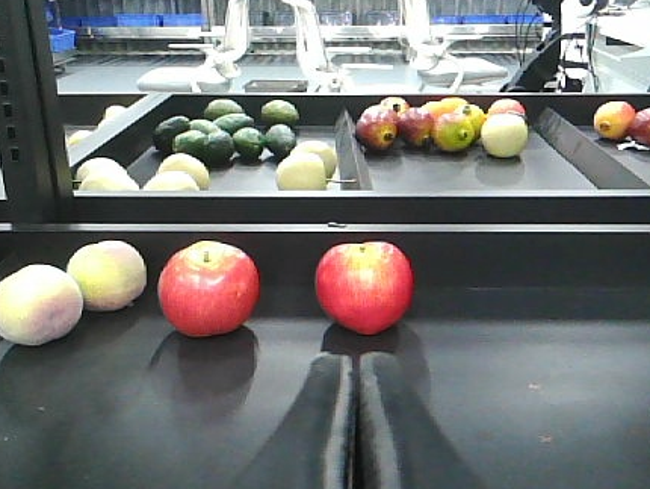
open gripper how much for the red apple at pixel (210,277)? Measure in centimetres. ~9.7 cm.
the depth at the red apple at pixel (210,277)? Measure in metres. ~0.714 m.
